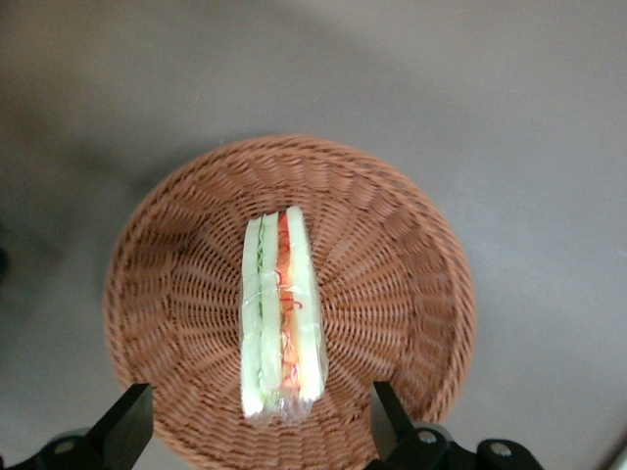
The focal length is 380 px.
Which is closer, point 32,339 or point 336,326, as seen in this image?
point 336,326

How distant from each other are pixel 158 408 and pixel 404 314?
22.5 centimetres

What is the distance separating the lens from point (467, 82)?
32.2 centimetres

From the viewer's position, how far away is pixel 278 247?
0.933 ft

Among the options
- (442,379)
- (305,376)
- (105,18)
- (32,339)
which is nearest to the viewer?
(305,376)

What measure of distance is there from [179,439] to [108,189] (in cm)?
22.7

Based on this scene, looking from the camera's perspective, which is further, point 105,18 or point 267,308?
point 105,18

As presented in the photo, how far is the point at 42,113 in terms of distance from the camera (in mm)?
335

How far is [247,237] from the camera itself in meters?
0.30

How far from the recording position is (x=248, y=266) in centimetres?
27.9

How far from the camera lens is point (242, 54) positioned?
32.4cm

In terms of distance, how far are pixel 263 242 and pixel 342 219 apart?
0.246 ft

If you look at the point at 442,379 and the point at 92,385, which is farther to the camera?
the point at 92,385

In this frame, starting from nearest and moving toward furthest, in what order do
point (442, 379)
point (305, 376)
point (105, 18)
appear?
point (305, 376), point (442, 379), point (105, 18)

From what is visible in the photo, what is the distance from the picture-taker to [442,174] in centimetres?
33.3

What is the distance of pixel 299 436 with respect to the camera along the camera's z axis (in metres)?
0.34

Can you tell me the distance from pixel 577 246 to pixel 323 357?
25.3 cm

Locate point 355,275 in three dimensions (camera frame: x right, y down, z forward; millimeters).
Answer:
(34, 31, 331)

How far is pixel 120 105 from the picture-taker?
0.33 m

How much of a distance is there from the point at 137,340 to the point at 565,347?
0.38 meters

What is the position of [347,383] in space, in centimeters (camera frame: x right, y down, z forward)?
(2.8, 13.1, 34.6)

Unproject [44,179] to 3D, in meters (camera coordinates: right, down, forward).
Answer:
(-0.247, -0.055, 0.342)

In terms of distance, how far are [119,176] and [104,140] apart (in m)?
0.03
